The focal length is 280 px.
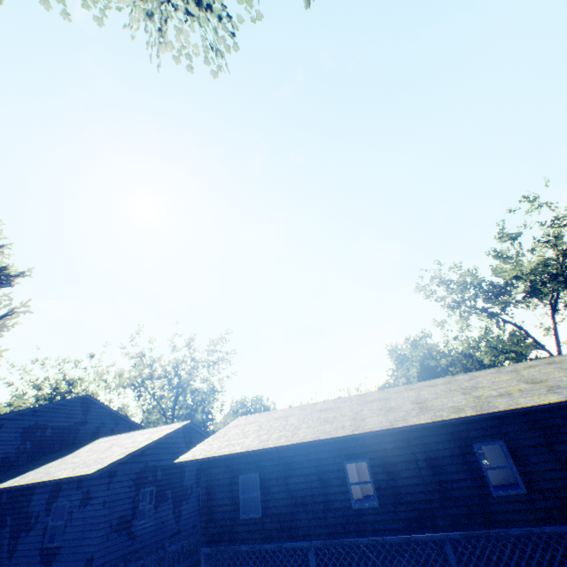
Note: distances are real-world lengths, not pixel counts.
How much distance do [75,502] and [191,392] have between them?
1215 inches

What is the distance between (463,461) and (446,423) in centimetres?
129

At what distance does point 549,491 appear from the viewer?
9484 mm

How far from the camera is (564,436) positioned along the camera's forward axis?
9930 mm

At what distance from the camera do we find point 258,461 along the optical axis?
43.5 ft

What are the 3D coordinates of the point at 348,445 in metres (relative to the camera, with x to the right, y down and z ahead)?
(2.80, 6.96, 12.21)

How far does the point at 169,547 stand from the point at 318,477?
805cm

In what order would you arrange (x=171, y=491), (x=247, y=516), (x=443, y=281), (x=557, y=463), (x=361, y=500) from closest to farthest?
(x=557, y=463) → (x=247, y=516) → (x=171, y=491) → (x=361, y=500) → (x=443, y=281)

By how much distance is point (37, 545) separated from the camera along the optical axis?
41.8 ft

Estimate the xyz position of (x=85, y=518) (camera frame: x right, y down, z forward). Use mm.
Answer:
(-8709, 10345, 12469)

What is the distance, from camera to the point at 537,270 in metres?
23.8

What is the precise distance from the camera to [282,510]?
12039mm

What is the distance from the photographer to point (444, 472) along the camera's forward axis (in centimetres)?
1067

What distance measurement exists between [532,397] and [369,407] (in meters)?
6.47

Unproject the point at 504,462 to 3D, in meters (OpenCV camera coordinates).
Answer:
(13.60, 10.98, 17.44)

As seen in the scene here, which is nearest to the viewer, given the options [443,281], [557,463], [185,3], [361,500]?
[557,463]

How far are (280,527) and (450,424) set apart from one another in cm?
816

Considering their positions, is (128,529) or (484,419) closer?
(484,419)

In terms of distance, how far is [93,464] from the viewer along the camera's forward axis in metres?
13.1

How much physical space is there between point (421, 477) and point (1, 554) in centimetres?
1930

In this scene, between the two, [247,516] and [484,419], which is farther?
[247,516]

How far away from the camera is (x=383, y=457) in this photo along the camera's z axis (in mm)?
11570

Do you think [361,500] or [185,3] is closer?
[185,3]
